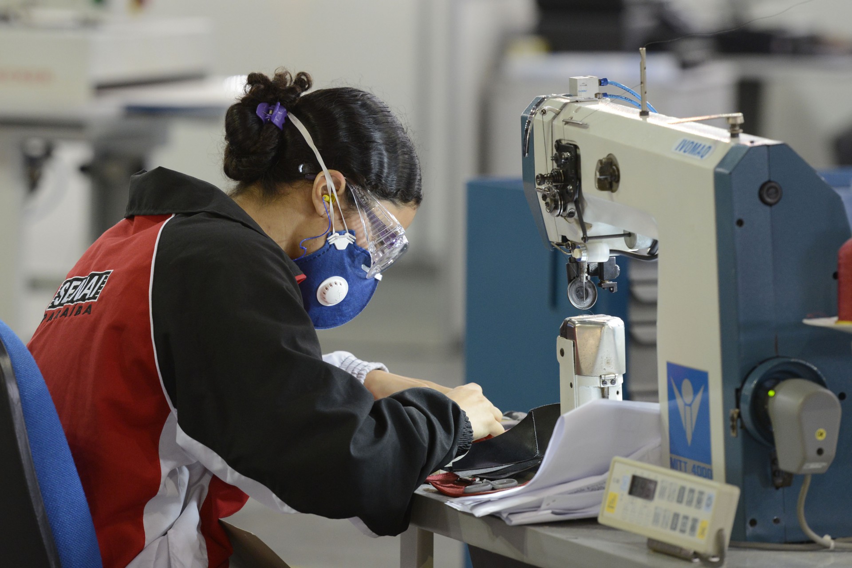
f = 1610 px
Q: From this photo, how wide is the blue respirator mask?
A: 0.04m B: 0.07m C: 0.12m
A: C
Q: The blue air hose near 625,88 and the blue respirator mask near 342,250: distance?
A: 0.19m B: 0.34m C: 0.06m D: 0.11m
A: B
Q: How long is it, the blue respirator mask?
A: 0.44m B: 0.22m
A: B
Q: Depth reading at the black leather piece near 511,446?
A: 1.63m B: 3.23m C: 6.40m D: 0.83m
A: A
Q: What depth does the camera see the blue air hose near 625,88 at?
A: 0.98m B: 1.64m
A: B
